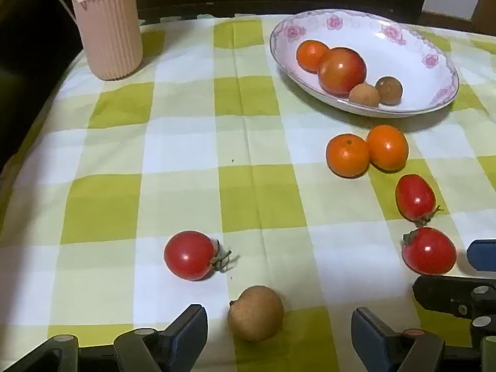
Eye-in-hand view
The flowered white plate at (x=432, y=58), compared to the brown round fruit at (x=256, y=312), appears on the right side in the image.
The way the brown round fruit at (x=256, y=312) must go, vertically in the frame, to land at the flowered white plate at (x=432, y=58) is up.
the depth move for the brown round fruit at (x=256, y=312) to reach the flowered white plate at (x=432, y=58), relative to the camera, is farther
